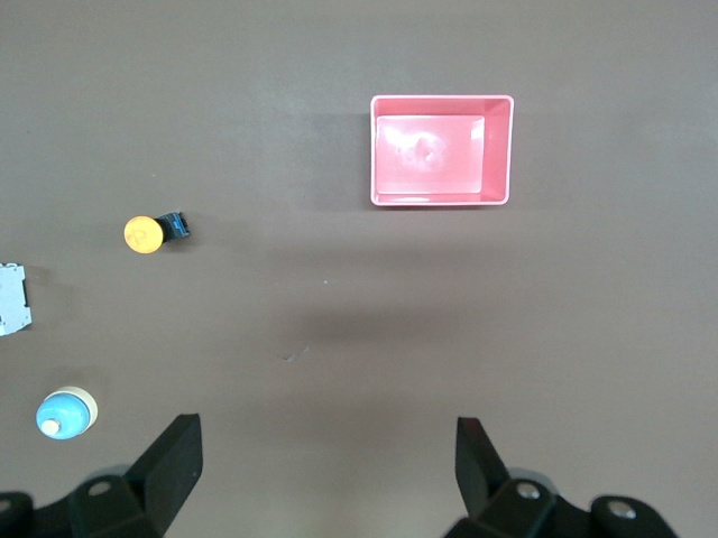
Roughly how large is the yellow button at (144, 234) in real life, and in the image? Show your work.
Real span ≈ 3.9 cm
Edge pixels: (125, 234), (163, 234)
Apparent span = 163 - 125 = 38 px
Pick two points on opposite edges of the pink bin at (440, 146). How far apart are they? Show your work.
Real span ≈ 15.4 cm
Edge pixels: (371, 150), (509, 150)
Apparent span = 509 - 371 = 138 px
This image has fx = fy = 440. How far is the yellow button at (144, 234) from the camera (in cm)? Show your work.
Depth = focal length * real span / apparent span = 440 * 3.9 / 38 = 45.2 cm
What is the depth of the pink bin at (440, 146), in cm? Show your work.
Depth = focal length * real span / apparent span = 440 * 15.4 / 138 = 49.1 cm
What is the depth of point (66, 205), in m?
0.511
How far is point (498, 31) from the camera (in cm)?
48.7
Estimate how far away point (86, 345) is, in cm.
54.5
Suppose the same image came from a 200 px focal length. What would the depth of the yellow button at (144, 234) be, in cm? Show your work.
Depth = focal length * real span / apparent span = 200 * 3.9 / 38 = 20.5 cm
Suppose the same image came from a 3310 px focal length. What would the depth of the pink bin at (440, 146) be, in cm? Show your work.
Depth = focal length * real span / apparent span = 3310 * 15.4 / 138 = 369.4 cm
